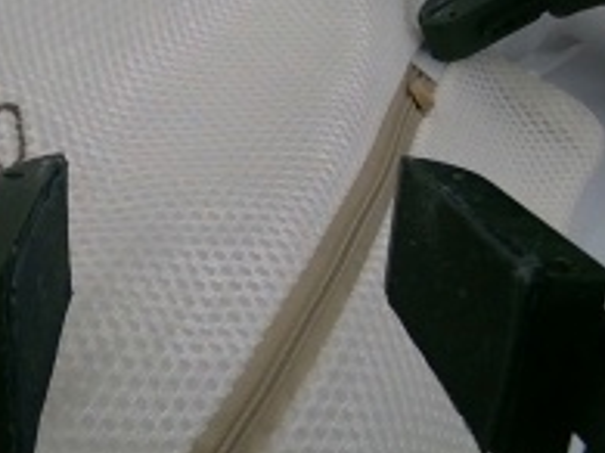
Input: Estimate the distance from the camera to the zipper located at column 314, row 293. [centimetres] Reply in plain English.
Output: I'd estimate 19.7 cm.
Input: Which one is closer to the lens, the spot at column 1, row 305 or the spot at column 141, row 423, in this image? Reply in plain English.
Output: The spot at column 1, row 305 sits closer.
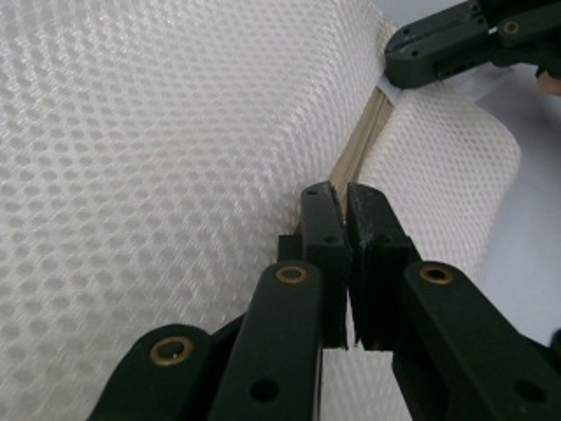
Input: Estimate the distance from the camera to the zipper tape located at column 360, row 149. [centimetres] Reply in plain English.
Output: I'd estimate 15.8 cm.
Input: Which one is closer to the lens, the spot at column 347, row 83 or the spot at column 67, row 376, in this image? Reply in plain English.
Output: The spot at column 67, row 376 sits closer.
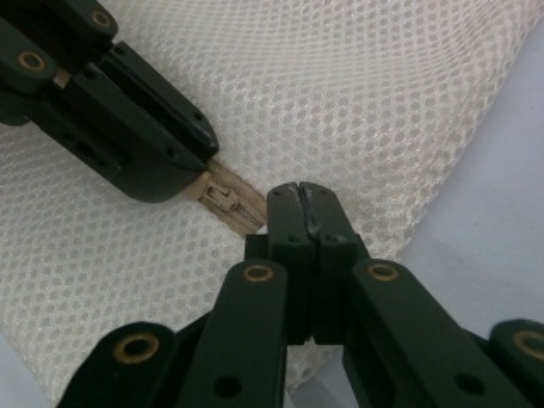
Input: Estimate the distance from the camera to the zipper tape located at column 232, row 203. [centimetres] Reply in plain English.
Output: I'd estimate 10.2 cm.
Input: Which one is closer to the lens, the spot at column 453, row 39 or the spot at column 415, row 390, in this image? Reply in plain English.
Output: The spot at column 415, row 390 sits closer.
